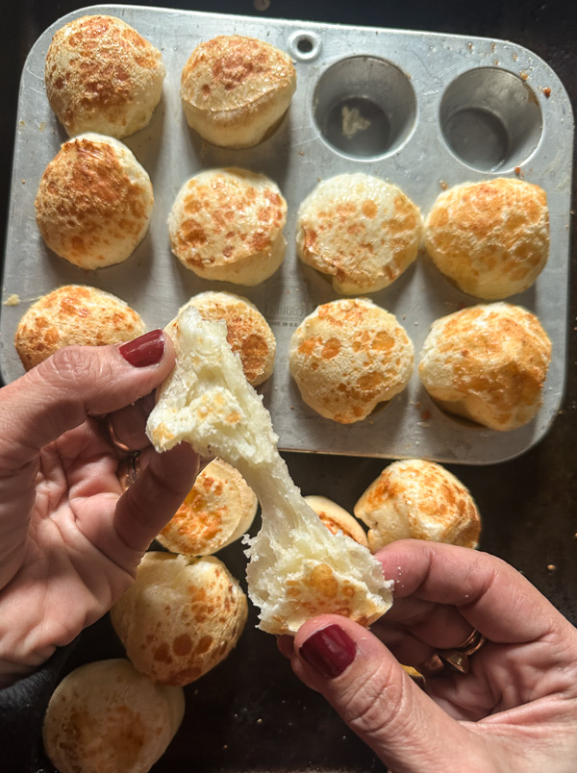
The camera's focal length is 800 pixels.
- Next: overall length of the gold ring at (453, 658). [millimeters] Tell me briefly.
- Measured end to end, the gold ring at (453, 658) is approximately 20 mm.
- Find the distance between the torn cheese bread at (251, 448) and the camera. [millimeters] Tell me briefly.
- The torn cheese bread at (251, 448) appears at a camera distance of 173 mm.
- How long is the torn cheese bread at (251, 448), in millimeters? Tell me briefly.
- The maximum extent of the torn cheese bread at (251, 448) is roughly 80 mm.
